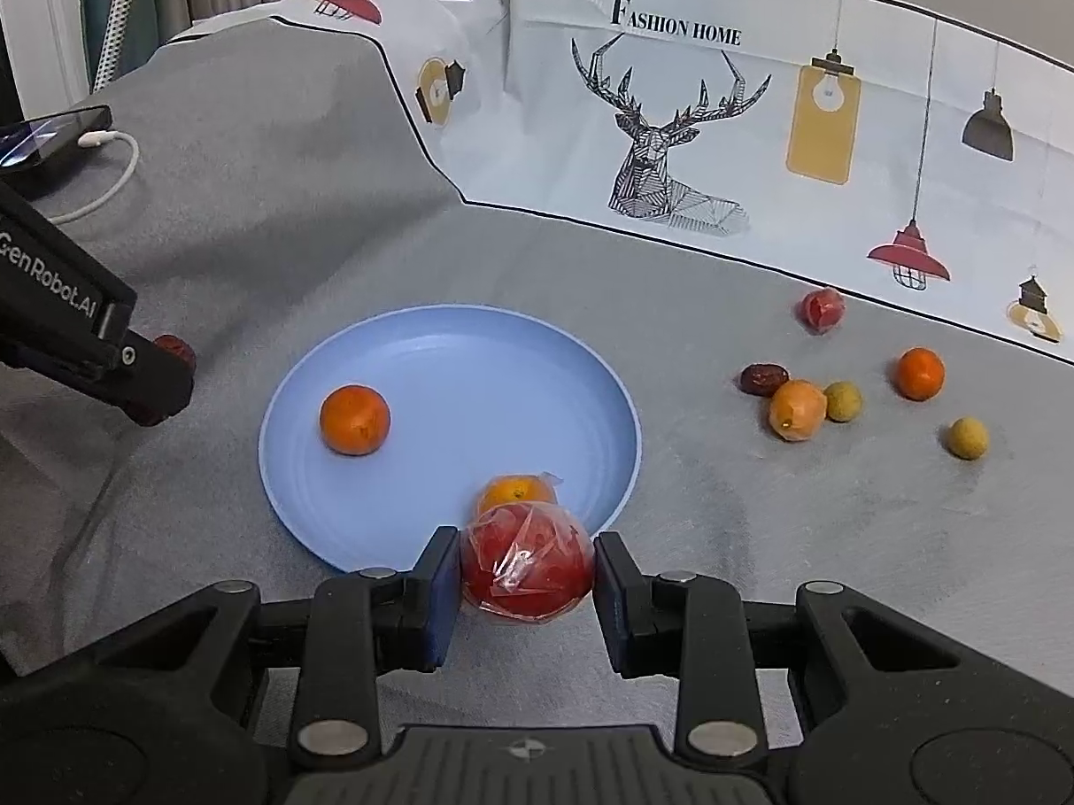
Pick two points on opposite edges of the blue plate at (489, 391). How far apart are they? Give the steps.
Actual size ≈ 20.0 cm
Opposite edges: (260, 466), (629, 397)
Size in pixels = sqrt((629 - 260)^2 + (466 - 397)^2) = 375 px
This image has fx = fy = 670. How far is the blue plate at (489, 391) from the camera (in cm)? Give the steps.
Depth = focal length * actual size / size in pixels = 670 * 20.0 / 375 = 35.7 cm
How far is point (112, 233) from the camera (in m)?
0.27
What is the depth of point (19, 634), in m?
0.23
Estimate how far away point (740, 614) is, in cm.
8.6
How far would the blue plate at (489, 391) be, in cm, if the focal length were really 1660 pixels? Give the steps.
Depth = focal length * actual size / size in pixels = 1660 * 20.0 / 375 = 88.5 cm
